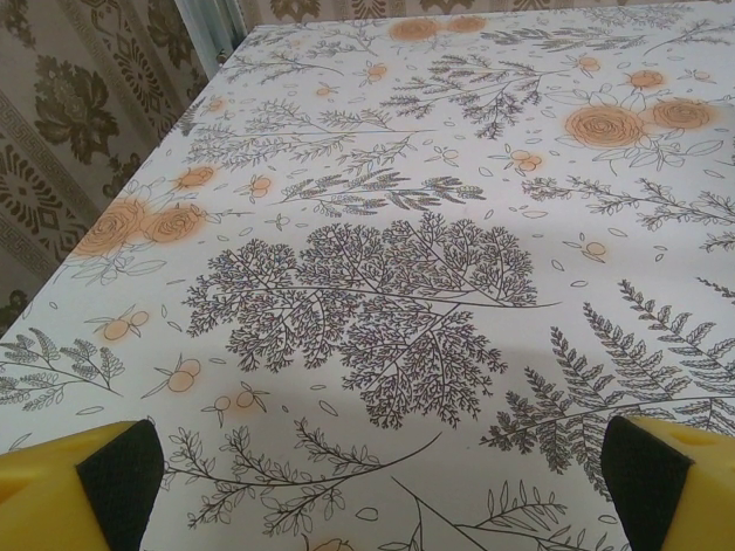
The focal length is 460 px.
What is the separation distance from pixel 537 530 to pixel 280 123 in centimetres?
26.2

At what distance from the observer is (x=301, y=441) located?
162 mm

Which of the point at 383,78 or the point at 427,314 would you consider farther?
the point at 383,78

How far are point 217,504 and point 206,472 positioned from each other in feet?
0.041

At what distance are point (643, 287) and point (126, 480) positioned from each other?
0.186 metres

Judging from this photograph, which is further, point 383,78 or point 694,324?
point 383,78

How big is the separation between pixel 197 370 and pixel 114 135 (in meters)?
0.251

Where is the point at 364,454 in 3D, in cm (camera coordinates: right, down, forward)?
(-0.1, 6.1, 15.6)

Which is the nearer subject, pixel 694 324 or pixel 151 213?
pixel 694 324

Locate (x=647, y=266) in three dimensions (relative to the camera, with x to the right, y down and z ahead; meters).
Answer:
(0.116, -0.004, 0.187)

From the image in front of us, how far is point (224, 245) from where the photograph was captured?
0.762 ft

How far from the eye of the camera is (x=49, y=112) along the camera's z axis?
0.978 feet

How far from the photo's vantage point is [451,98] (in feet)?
0.941

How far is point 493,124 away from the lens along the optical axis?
0.864 ft

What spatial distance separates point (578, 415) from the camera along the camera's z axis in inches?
6.02

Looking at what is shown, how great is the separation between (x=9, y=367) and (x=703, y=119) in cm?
36.3

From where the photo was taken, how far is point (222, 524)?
14.8 centimetres

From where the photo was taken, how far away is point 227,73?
35.6cm

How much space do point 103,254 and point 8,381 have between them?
0.074m

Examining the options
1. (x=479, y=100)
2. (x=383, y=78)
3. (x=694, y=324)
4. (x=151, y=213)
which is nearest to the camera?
(x=694, y=324)

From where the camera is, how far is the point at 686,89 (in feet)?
0.847

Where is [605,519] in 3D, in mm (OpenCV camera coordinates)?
(70, 72, 133)

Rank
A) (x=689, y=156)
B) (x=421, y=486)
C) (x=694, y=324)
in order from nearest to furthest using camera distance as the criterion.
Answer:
(x=421, y=486)
(x=694, y=324)
(x=689, y=156)
